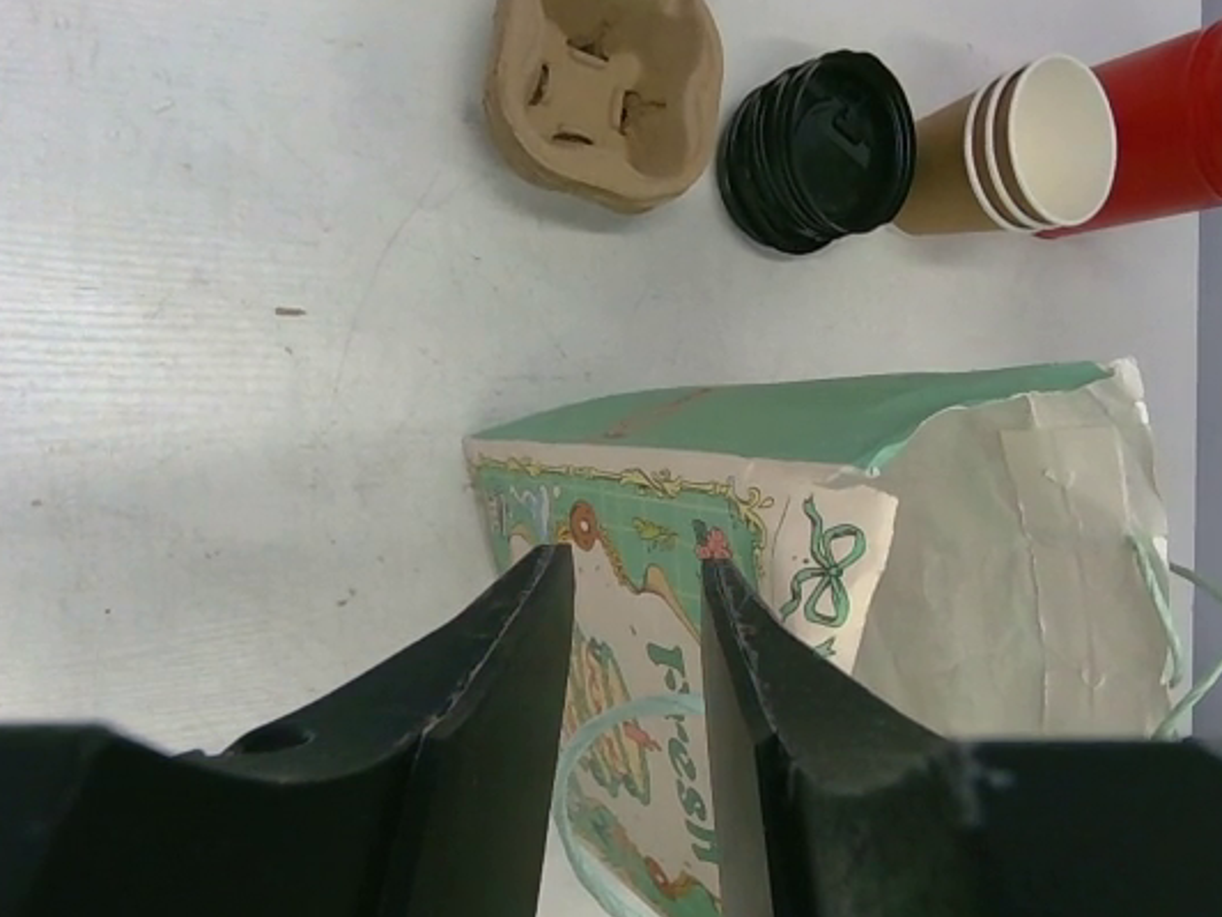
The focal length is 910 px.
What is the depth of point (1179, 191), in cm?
52.9
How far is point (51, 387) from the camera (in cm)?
35.1
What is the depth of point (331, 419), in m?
0.405
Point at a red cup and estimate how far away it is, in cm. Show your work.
Pixel: (1181, 164)
Edge pixels: (1144, 48), (1175, 215)
Apparent size = sqrt((1175 - 1144)^2 + (215 - 48)^2) = 170 px
Physical size ≈ 10.0 cm
Distance = focal length * physical size / apparent size = 910 * 10.0 / 170 = 53.5 cm
